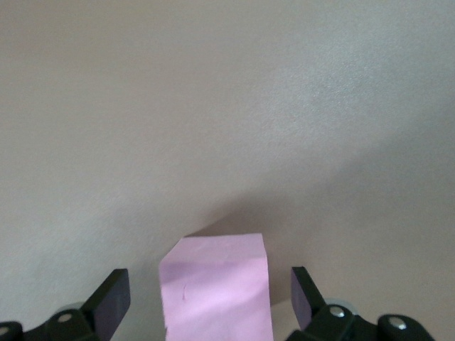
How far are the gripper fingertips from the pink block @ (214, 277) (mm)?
7

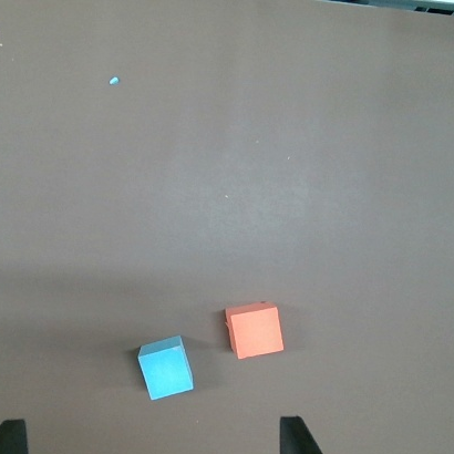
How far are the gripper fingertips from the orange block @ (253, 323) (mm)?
406

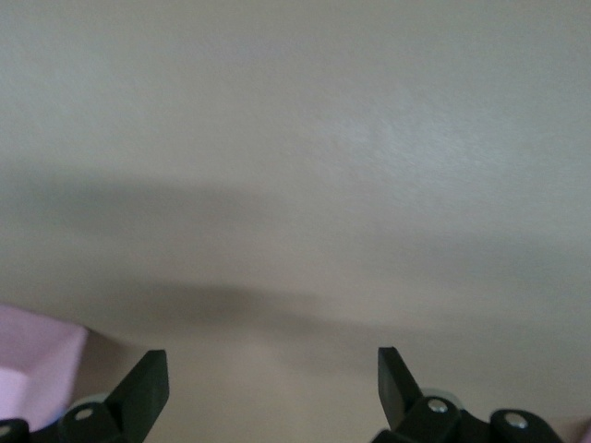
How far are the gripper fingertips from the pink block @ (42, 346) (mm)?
149

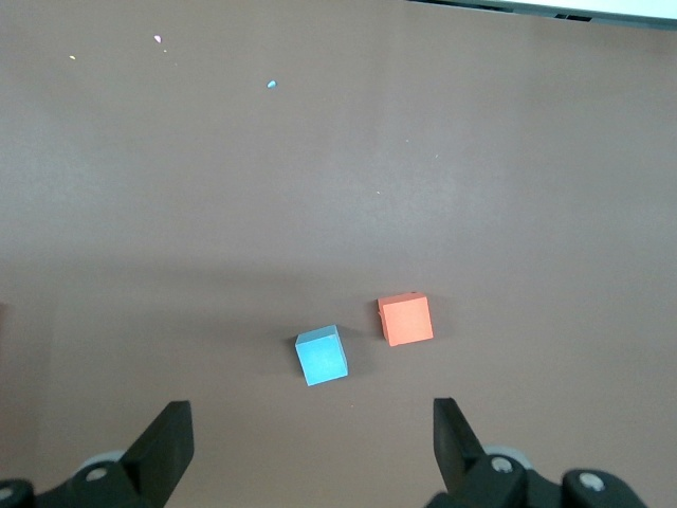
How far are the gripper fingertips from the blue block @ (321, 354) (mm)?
409

